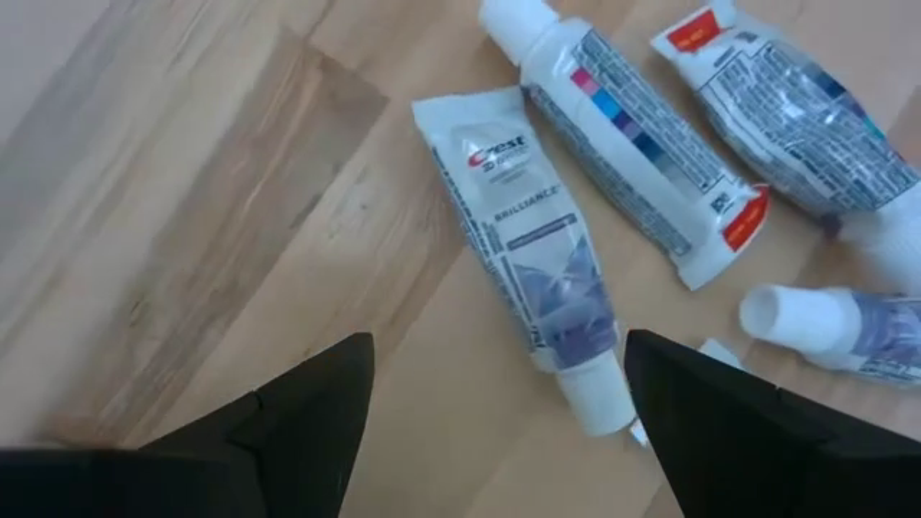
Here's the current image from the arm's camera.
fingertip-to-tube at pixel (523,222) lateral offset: Right by 0.5 centimetres.
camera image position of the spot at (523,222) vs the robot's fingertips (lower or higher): Higher.
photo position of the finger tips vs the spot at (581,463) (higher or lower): Higher.
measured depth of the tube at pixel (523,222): 12.1 centimetres.
